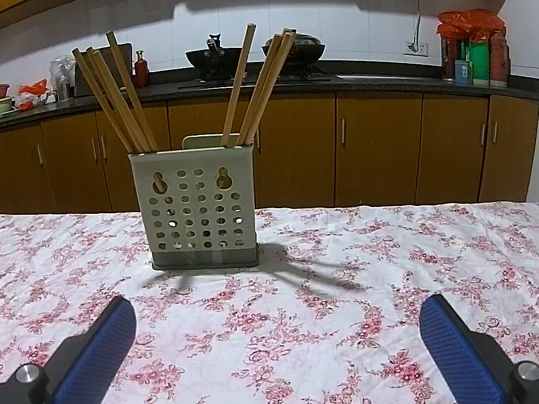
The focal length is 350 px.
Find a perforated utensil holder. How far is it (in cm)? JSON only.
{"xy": [194, 194], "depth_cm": 36.5}
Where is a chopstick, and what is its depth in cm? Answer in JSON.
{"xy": [79, 57], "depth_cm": 28.1}
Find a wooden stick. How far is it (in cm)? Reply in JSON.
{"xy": [141, 117], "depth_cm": 32.6}
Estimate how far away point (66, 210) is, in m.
1.680
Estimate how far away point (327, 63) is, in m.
1.950
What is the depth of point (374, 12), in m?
1.823
